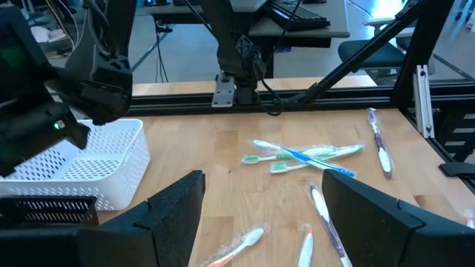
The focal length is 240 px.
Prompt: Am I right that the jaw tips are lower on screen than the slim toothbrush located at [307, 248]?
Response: No.

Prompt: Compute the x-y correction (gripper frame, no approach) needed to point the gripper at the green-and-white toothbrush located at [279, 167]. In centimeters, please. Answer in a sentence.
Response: The alignment correction needed for the green-and-white toothbrush located at [279, 167] in the end effector's frame is 6.1cm to the right and 14.7cm down.

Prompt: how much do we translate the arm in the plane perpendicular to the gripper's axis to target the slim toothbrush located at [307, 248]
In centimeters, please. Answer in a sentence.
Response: The horizontal and vertical correction to target the slim toothbrush located at [307, 248] is 7.9cm to the right and 19.2cm down.

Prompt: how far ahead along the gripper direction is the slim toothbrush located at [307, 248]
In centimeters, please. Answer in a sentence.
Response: Counting only the direction the gripper points, the slim toothbrush located at [307, 248] is ahead of the jaw tips by 15.0cm.

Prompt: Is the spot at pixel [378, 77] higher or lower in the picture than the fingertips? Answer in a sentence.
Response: The spot at pixel [378, 77] is higher in the picture.

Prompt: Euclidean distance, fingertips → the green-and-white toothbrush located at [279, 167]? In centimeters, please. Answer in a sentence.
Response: Measured from the fingertips, the green-and-white toothbrush located at [279, 167] is 33.3cm away.

